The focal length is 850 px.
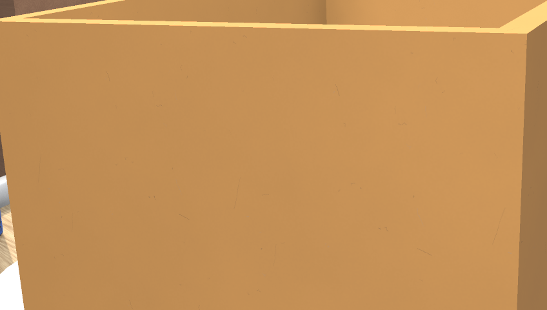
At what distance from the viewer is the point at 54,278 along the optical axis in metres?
0.34

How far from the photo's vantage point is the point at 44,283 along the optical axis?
344 mm

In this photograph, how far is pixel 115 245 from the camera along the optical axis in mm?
320

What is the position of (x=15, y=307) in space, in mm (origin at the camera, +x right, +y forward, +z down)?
(-167, 551, 99)

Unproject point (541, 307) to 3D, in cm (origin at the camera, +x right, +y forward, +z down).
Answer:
(9.2, 29.2, 5.2)

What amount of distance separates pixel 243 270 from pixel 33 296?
104mm

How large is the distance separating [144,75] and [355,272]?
0.320 ft

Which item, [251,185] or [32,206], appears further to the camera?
[32,206]

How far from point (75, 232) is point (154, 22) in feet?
0.30

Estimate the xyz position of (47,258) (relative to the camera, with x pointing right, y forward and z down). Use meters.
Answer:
(-0.090, 0.339, 0.041)

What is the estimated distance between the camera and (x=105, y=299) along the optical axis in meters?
0.33

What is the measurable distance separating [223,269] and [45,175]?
0.270 ft

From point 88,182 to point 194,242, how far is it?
0.160ft

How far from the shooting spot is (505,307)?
0.832 feet

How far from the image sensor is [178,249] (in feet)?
1.01

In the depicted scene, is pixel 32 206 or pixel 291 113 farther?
pixel 32 206

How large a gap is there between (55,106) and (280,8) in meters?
0.23

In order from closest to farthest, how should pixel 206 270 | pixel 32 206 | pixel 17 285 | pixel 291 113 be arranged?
pixel 291 113, pixel 206 270, pixel 32 206, pixel 17 285

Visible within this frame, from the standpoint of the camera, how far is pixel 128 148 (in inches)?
12.01

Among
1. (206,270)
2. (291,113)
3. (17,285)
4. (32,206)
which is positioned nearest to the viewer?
(291,113)

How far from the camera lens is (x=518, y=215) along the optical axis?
244 mm

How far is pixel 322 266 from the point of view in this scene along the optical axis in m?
0.28

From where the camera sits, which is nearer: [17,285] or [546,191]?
[546,191]
